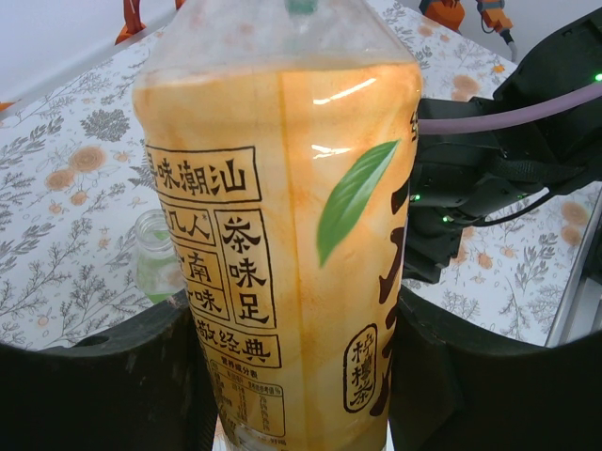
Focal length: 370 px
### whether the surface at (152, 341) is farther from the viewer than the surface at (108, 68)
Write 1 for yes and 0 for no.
0

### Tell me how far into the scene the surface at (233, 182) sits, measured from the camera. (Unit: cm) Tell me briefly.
Around 7.1 cm.

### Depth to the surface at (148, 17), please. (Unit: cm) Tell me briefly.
Looks like 61.4 cm.

